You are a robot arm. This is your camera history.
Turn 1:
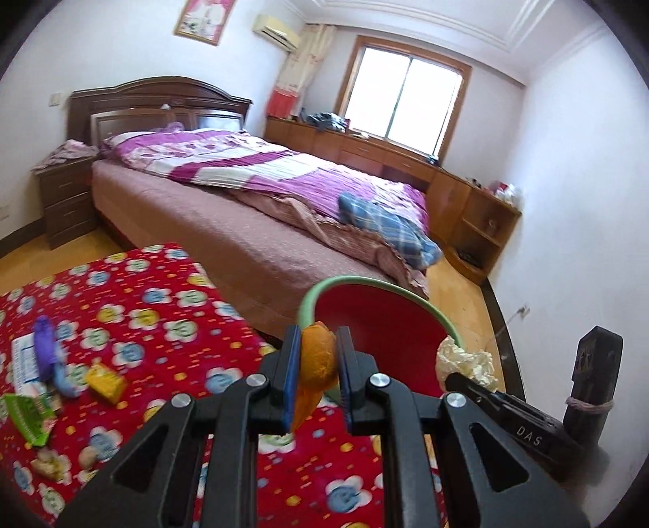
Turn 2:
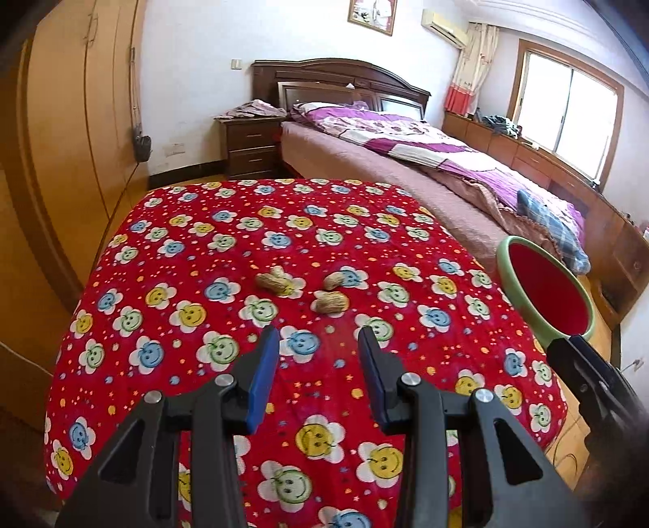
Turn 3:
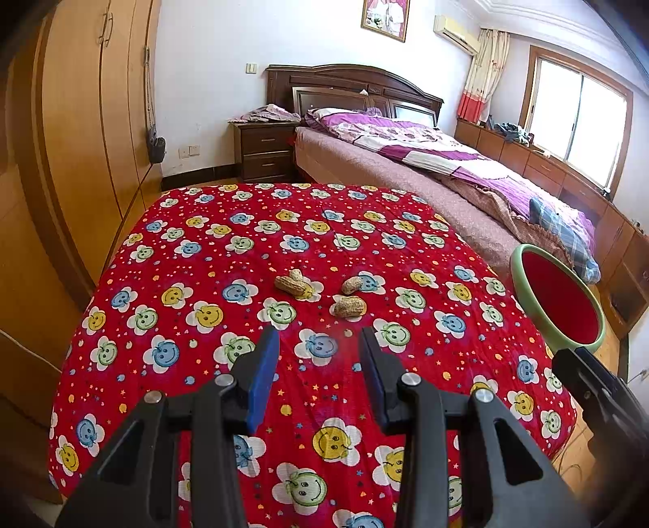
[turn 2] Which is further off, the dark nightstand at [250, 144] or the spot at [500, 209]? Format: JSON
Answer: {"answer": "dark nightstand at [250, 144]"}
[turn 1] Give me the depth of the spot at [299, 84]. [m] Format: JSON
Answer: {"answer_m": 2.69}
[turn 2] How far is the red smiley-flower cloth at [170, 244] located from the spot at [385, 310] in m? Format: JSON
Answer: {"answer_m": 0.29}
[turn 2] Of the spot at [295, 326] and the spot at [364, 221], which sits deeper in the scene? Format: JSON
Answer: {"answer": "spot at [364, 221]"}
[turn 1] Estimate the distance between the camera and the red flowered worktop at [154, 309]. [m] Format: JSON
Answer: {"answer_m": 0.26}
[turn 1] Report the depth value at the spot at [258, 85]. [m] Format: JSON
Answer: {"answer_m": 2.42}
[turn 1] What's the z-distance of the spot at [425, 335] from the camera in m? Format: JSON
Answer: {"answer_m": 0.39}
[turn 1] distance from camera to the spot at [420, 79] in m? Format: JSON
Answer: {"answer_m": 2.43}
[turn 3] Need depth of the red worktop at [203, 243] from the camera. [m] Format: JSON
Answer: {"answer_m": 0.31}
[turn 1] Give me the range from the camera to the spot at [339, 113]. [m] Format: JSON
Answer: {"answer_m": 2.95}
